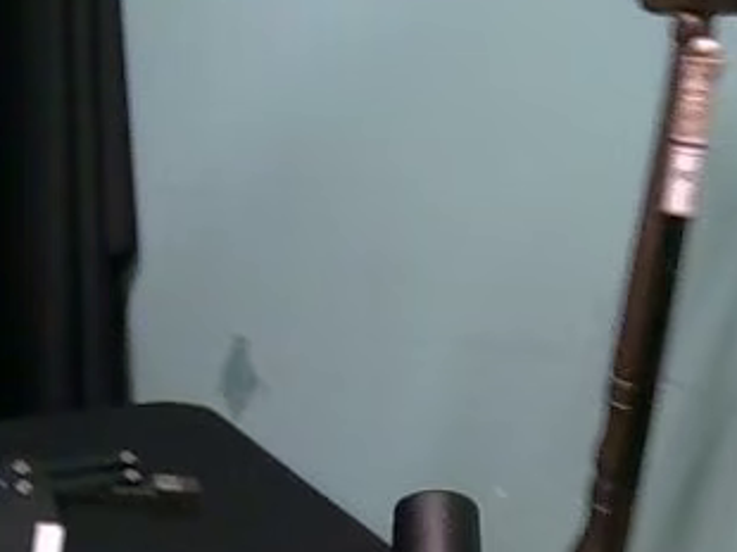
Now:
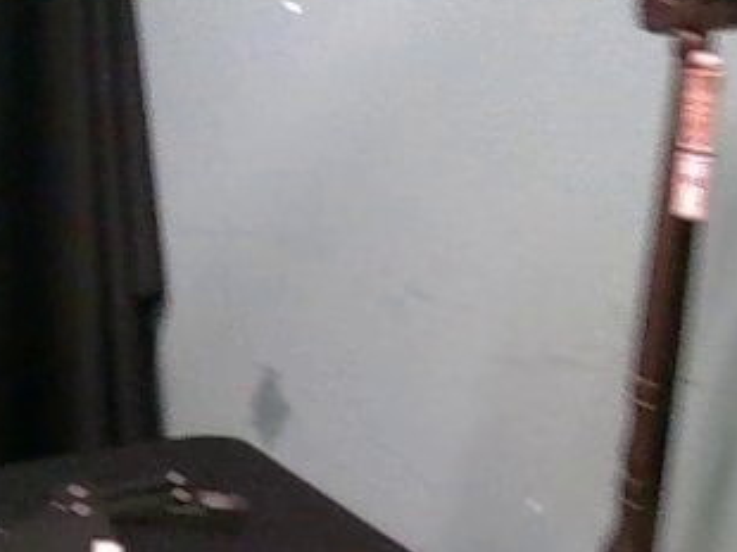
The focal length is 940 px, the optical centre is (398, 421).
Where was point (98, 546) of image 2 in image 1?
[39, 528]
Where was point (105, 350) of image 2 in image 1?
[72, 309]
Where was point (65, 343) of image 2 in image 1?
[31, 299]
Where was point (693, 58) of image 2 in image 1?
[693, 43]
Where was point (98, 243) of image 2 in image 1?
[69, 197]
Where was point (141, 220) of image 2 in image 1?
[115, 175]
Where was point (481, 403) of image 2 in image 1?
[453, 387]
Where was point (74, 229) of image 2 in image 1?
[44, 181]
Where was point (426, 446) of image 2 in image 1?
[396, 427]
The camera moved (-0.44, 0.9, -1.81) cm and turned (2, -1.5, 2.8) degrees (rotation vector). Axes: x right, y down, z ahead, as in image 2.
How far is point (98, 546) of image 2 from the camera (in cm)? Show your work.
In image 1: (39, 528)
Lens distortion: small
Without the rotation = (39, 528) rotated by (-2, 1.5, -2.8) degrees = (72, 577)
Shift in y = 577 - 546 = 31 px
Pixels from centre = 577 - 421 = 156 px
Depth = (focal length · move down - pixels from centre · move ahead) / shift = (940 · 0.9 - 156 · (-1.81)) / 31 = (846 - (-282.36)) / 31 = 1128.36 / 31 = 36.4 cm
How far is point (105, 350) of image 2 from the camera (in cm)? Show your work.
In image 1: (72, 309)
Lens distortion: small
Without the rotation = (72, 309) rotated by (-2, 1.5, -2.8) degrees = (96, 358)
Shift in x = 96 - 105 = -9 px, too small to triangulate
Estimated depth ≈ 96.5 cm
